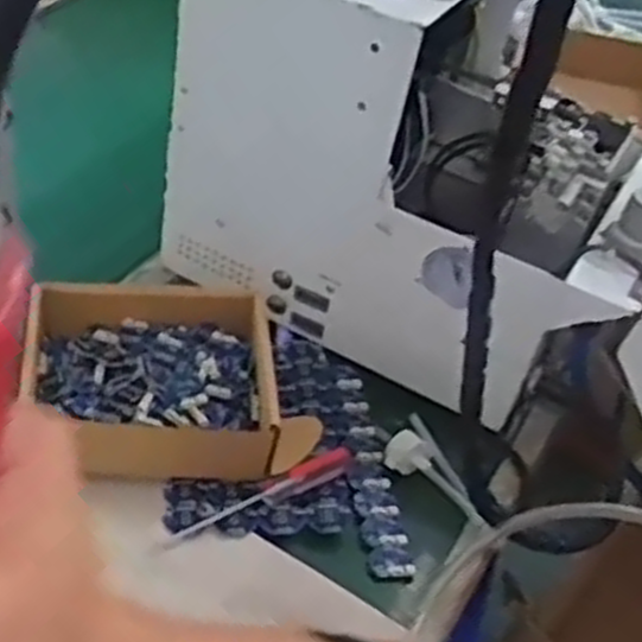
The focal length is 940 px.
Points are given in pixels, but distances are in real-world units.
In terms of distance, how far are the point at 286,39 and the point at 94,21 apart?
649 mm

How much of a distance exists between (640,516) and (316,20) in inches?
13.51

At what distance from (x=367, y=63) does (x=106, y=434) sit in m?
0.275

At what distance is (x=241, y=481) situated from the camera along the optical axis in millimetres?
603

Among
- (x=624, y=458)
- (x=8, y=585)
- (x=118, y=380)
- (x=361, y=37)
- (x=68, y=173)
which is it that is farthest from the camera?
(x=68, y=173)

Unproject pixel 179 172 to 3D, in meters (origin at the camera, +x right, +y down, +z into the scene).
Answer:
(-0.104, -0.109, 0.684)

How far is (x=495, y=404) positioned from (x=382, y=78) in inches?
9.33

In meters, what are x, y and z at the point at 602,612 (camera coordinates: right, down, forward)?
(0.373, 0.392, 1.318)

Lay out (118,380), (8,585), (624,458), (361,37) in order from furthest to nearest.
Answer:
(624,458) → (118,380) → (361,37) → (8,585)

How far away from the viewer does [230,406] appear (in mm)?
622

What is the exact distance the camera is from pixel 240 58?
1.957 ft

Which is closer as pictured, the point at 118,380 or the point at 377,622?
the point at 377,622

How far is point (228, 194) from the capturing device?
67.4cm

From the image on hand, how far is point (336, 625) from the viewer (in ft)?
1.855

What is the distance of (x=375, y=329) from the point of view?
683 mm

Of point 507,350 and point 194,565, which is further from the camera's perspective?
point 507,350

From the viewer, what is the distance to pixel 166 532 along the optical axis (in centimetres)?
57.9

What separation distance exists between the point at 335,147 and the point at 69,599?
42.0 centimetres

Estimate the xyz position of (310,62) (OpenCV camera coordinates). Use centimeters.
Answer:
(-0.7, -15.6, 57.4)

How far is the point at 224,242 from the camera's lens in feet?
2.299

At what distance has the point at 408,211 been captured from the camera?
61.7 centimetres

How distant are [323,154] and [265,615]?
29.0 cm

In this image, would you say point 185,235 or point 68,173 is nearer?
point 185,235
